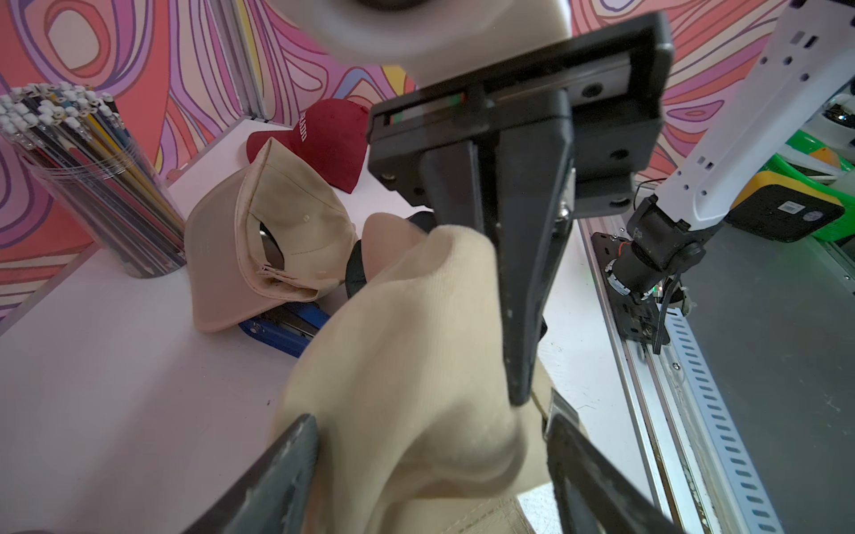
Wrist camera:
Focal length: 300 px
left or right: the beige cap at 274,193 position relative to gripper in the image?
Answer: left
Moving 100 millimeters along the pointing direction, do the gripper's fingertips undershoot the pencil cup at 114,193?
Answer: Yep.
If I nudge the gripper to the left, will it move toward the pencil cup at 114,193?
Answer: Yep.
